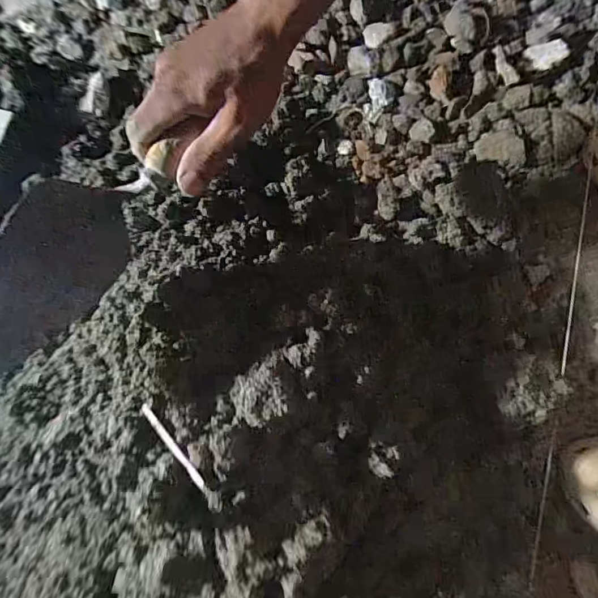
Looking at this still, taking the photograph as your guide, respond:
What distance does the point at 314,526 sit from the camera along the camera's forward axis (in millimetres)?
302

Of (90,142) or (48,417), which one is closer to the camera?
(48,417)

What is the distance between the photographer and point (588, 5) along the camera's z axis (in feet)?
1.753

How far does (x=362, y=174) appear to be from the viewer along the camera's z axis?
50.0cm

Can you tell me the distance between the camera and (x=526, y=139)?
1.638ft

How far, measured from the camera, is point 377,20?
0.528 meters

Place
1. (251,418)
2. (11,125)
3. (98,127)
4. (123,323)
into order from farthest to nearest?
(98,127)
(11,125)
(123,323)
(251,418)

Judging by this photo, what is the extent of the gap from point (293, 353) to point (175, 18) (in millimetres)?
476

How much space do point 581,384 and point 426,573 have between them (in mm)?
250

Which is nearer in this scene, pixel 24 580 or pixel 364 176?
pixel 24 580

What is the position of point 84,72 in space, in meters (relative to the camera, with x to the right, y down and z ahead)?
(-0.268, -0.283, 0.534)

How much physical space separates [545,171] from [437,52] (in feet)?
0.632

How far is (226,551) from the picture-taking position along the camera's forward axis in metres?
0.284

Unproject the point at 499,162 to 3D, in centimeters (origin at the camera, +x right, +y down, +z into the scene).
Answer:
(23.4, -16.0, 49.8)

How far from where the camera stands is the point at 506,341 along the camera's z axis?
0.457m

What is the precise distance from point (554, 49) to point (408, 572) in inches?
23.70

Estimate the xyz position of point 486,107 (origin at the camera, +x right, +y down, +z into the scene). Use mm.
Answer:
(221, -225, 503)

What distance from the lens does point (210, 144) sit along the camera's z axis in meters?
0.301

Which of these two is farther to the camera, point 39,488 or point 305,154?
point 305,154

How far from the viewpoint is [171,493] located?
31.2cm

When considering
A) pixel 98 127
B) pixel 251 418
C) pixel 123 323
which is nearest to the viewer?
pixel 251 418

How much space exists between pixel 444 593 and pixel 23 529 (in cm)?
38.0

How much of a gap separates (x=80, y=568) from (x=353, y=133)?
0.524 meters
